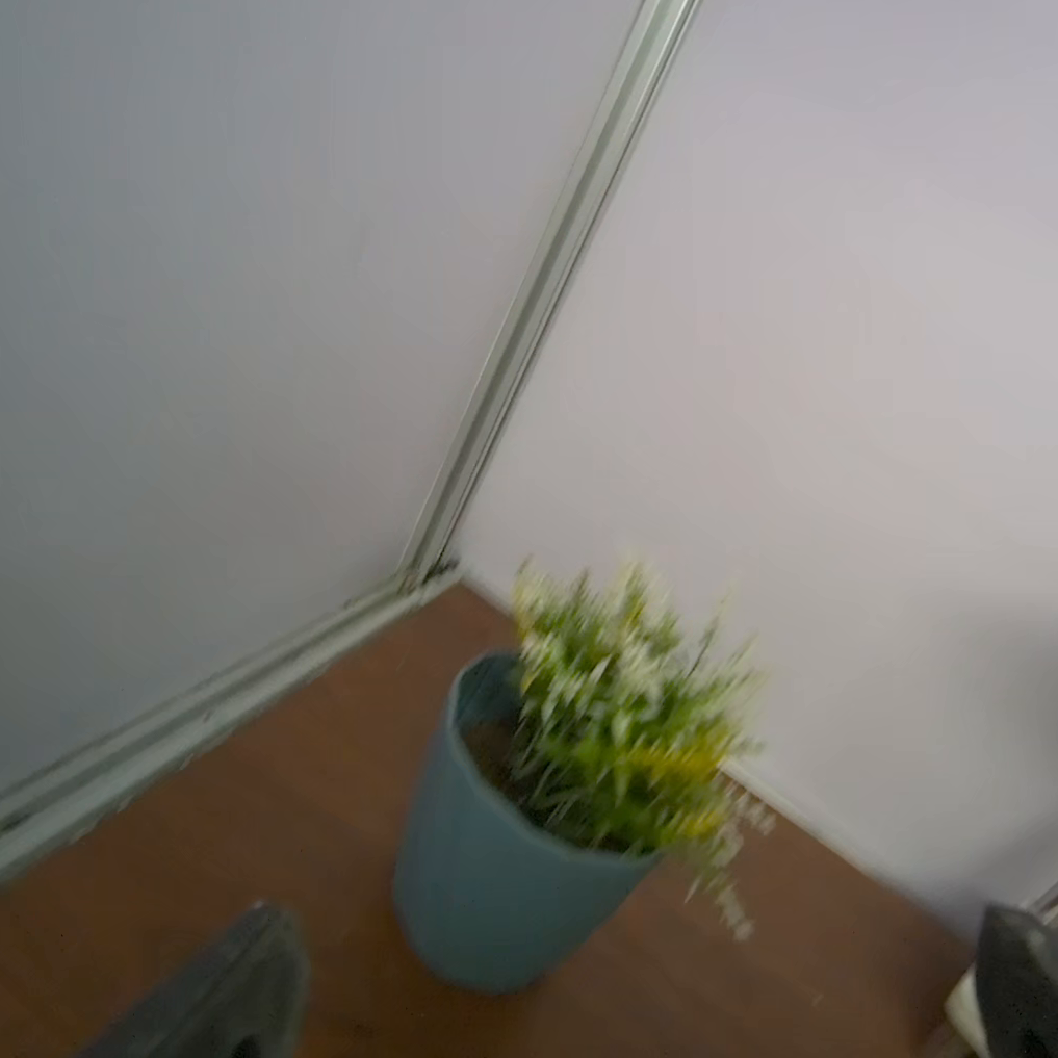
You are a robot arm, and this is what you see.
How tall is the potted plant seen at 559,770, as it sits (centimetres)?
~18.8 cm
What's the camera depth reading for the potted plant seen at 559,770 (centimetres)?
~31.5 cm
